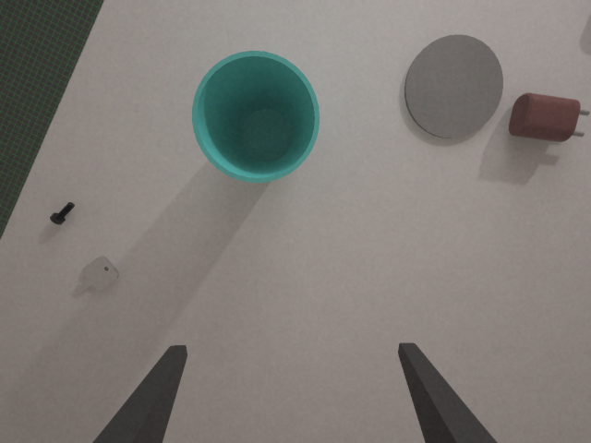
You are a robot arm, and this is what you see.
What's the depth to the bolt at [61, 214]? 311 mm
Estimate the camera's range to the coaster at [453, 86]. 305 mm
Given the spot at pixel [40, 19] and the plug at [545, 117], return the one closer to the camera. the plug at [545, 117]
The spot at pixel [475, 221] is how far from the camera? 330 mm
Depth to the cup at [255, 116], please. 305 mm
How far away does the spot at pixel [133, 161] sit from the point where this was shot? 312 mm
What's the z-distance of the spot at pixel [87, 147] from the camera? 309 mm
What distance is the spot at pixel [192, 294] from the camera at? 335 mm
